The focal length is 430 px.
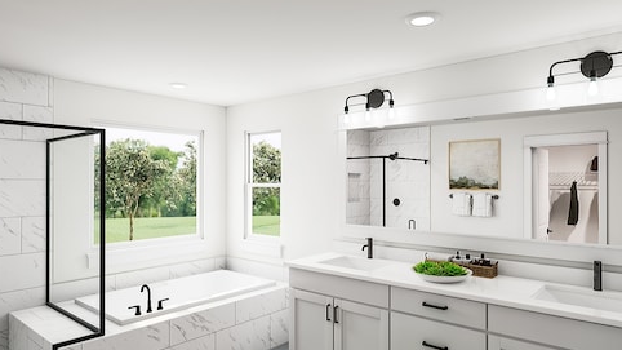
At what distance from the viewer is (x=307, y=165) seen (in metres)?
4.18

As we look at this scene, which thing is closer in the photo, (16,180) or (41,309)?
(16,180)

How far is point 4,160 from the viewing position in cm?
270

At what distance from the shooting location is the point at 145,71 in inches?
138

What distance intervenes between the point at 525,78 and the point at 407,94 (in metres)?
0.89

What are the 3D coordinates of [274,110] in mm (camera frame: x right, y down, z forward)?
(-385, -675, 4503)

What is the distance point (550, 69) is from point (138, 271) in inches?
153

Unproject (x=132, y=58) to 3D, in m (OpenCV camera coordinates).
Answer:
(-1.31, -0.85, 3.16)

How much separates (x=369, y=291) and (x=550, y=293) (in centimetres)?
111

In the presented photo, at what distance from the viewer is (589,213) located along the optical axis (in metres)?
2.57

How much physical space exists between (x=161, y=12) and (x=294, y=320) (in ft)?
7.87

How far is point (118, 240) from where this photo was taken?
4.17 meters

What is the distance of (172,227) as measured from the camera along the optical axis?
4649mm

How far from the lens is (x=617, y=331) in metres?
2.01

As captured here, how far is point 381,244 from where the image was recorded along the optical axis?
3.60m

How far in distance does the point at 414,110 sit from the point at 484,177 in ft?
2.56

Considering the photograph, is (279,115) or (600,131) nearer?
(600,131)

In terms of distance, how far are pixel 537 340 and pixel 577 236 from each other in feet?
2.52

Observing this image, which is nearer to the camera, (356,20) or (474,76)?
(356,20)

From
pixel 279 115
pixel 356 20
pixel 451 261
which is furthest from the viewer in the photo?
pixel 279 115

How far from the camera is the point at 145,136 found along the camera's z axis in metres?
4.43

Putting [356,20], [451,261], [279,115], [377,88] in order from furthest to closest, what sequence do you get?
[279,115] → [377,88] → [451,261] → [356,20]

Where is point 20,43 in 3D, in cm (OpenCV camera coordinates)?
(-189, -86, 280)
